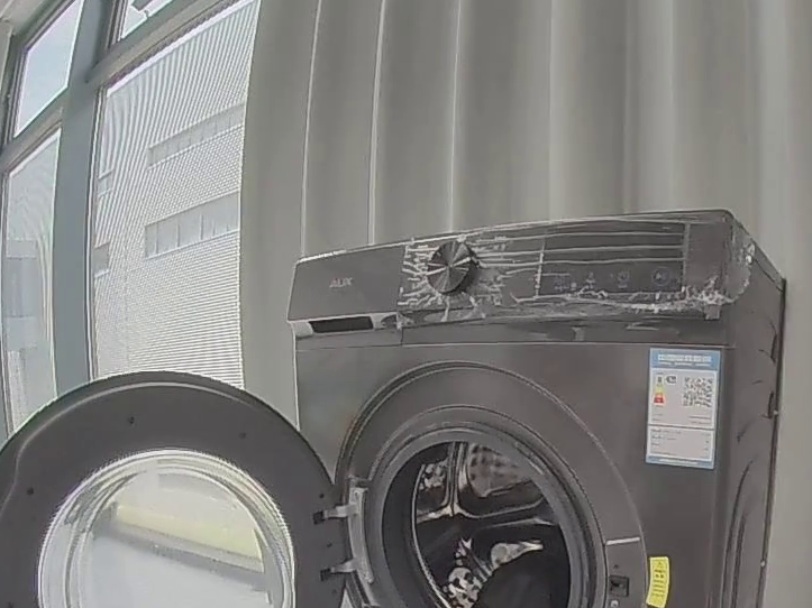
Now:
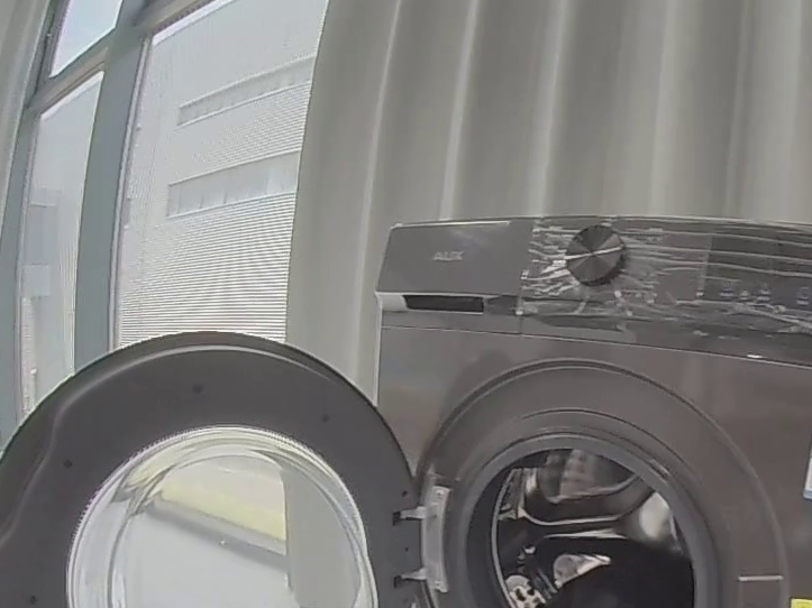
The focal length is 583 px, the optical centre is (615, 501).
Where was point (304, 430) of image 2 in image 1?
[225, 447]
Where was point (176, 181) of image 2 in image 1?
[152, 222]
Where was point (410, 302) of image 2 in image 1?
[315, 327]
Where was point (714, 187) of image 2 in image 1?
[610, 188]
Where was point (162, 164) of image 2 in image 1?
[133, 208]
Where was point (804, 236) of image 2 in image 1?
[623, 226]
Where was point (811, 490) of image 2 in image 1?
[652, 455]
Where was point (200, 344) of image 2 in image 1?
[132, 383]
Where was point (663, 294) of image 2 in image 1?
[507, 295]
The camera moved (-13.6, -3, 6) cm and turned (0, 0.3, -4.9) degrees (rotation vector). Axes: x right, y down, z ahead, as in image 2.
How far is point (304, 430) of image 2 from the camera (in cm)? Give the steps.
Same point in image 1: (225, 447)
Lens distortion: too large to triangulate
Depth ≈ 52.3 cm
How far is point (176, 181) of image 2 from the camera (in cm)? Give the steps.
Same point in image 1: (152, 222)
Lens distortion: too large to triangulate
Depth ≈ 165.7 cm
